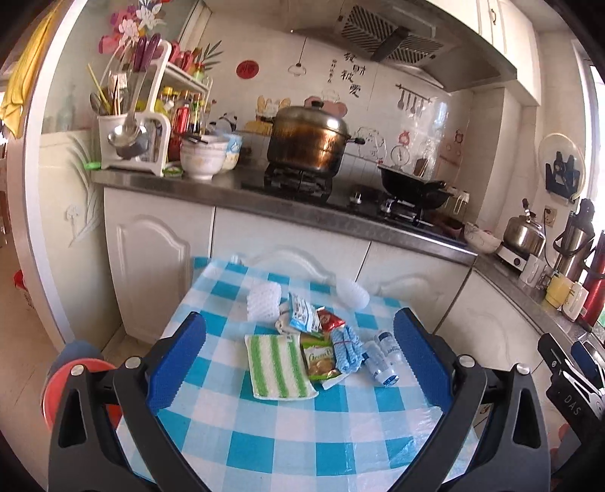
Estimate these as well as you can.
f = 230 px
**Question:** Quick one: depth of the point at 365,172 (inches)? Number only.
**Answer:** 40.4

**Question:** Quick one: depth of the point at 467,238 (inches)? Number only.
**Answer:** 28.0

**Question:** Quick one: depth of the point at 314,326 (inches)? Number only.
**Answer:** 16.8

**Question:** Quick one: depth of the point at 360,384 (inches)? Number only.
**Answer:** 13.8

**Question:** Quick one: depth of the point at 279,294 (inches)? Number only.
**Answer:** 16.9

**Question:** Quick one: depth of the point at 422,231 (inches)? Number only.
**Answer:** 23.8

